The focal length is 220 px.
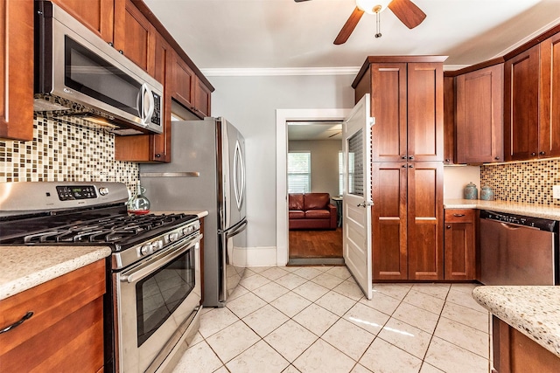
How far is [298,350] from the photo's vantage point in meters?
1.45

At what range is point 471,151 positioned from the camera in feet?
7.97

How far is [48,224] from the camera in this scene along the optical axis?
3.77 feet

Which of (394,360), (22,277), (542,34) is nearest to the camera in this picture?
(22,277)

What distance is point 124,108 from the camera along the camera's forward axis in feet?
4.36

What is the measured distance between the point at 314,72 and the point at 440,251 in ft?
8.38

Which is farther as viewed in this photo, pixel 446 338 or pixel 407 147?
pixel 407 147

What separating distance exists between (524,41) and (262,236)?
363 cm

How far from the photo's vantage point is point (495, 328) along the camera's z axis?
1.75ft

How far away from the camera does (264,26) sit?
209 cm

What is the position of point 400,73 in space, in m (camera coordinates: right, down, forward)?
(1.23, -1.15, 2.26)

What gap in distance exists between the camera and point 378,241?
2.29m

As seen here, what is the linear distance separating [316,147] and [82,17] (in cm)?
568

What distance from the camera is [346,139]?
273 centimetres

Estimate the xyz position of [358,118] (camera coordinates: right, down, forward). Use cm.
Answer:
(80, -69, 225)

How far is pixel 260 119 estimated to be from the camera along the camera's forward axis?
291cm

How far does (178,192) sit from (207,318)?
1075mm

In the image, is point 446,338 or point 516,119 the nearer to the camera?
point 446,338

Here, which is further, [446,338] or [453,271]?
[453,271]

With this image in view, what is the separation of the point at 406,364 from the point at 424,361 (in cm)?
13

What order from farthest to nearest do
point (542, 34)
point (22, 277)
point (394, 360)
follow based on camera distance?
point (542, 34), point (394, 360), point (22, 277)

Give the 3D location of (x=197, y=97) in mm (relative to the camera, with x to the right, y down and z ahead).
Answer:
(-913, -985, 2438)

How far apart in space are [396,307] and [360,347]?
2.18ft
